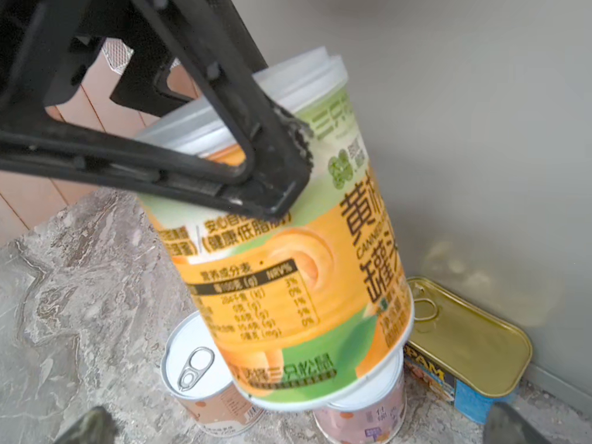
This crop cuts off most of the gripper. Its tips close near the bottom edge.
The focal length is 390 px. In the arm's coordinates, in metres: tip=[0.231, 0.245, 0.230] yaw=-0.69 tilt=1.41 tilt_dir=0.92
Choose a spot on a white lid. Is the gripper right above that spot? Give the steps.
White lid: at (294, 82)
Spot straight below the gripper: below the image
Offset right in the image ≈ 0.014 m
Offset up in the image ≈ 0.052 m
Image right, in the arm's axes = (cos(yaw), sin(yaw)) = (cos(-0.69), sin(-0.69)) = (0.771, -0.637)
Image up, in the arm's axes = (-sin(yaw), cos(yaw)) = (0.637, 0.771)
Move = offset right · image right + offset up · image up = 0.014 · (0.771, -0.637) + 0.052 · (0.637, 0.771) = (0.044, 0.031) m
Goal = tip + move = (0.231, 0.245) + (0.044, 0.031) = (0.275, 0.276) m
Length of the move = √(0.044² + 0.031²) = 0.054 m
Lined up (within 0.02 m)? 0.054 ≥ 0.02, so no
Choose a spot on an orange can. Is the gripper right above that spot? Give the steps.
Orange can: at (307, 277)
Spot straight below the gripper: below the image
Offset right in the image ≈ 0.009 m
Offset up in the image ≈ 0.024 m
Image right, in the arm's axes = (cos(yaw), sin(yaw)) = (cos(-0.69), sin(-0.69)) = (0.771, -0.637)
Image up, in the arm's axes = (-sin(yaw), cos(yaw)) = (0.637, 0.771)
Move = offset right · image right + offset up · image up = 0.009 · (0.771, -0.637) + 0.024 · (0.637, 0.771) = (0.022, 0.013) m
Goal = tip + move = (0.231, 0.245) + (0.022, 0.013) = (0.253, 0.258) m
Length of the move = √(0.022² + 0.013²) = 0.026 m
Lined up (within 0.02 m)? 0.026 ≥ 0.02, so no
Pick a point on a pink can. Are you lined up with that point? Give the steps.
Pink can: at (361, 417)
Spot straight below the gripper: below the image
Offset right in the image ≈ 0.009 m
Offset up in the image ≈ 0.082 m
Image right, in the arm's axes = (cos(yaw), sin(yaw)) = (cos(-0.69), sin(-0.69)) = (0.771, -0.637)
Image up, in the arm's axes = (-sin(yaw), cos(yaw)) = (0.637, 0.771)
Move = offset right · image right + offset up · image up = 0.009 · (0.771, -0.637) + 0.082 · (0.637, 0.771) = (0.059, 0.057) m
Goal = tip + move = (0.231, 0.245) + (0.059, 0.057) = (0.290, 0.302) m
Length of the move = √(0.059² + 0.057²) = 0.082 m
Lined up (within 0.02 m)? 0.082 ≥ 0.02, so no
